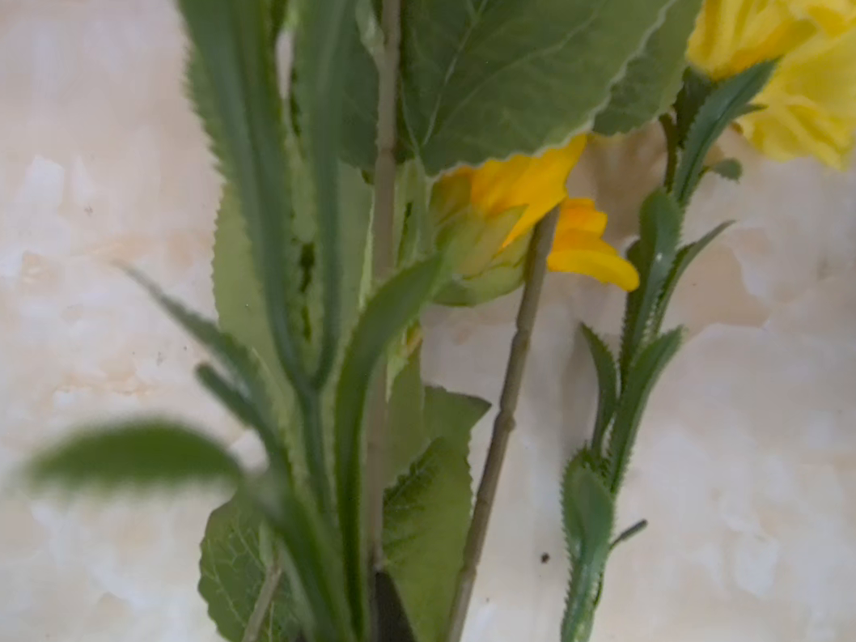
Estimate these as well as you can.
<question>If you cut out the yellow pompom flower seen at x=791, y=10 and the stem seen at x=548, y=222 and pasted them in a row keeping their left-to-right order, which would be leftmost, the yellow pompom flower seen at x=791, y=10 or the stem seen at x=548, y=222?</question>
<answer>the stem</answer>
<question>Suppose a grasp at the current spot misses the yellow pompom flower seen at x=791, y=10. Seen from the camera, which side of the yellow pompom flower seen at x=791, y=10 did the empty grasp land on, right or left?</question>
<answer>left</answer>
